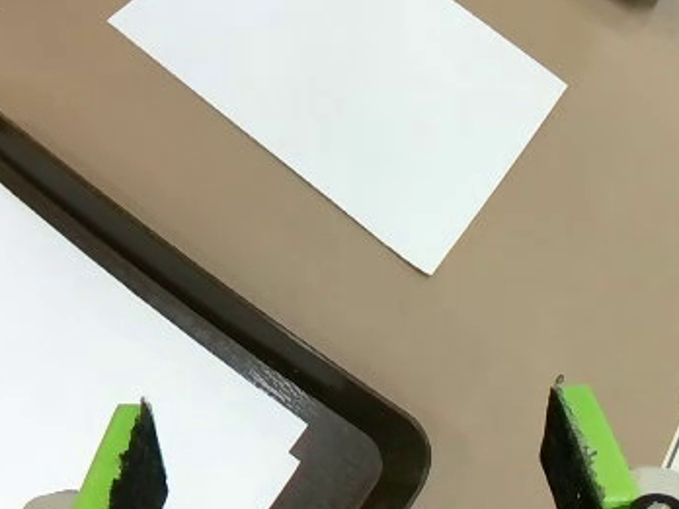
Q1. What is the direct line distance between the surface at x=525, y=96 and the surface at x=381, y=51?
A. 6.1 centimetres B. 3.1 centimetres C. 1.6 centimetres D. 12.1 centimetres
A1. D

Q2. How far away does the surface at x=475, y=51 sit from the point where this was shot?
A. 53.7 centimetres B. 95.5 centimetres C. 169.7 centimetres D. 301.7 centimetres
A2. A

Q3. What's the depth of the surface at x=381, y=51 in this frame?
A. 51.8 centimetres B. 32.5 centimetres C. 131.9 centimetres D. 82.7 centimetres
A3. A

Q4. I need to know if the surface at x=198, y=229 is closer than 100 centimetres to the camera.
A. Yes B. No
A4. A

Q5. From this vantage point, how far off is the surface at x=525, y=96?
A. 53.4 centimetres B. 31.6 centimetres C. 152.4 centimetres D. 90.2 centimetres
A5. A

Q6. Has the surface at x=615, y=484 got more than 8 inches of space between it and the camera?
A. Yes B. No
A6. B

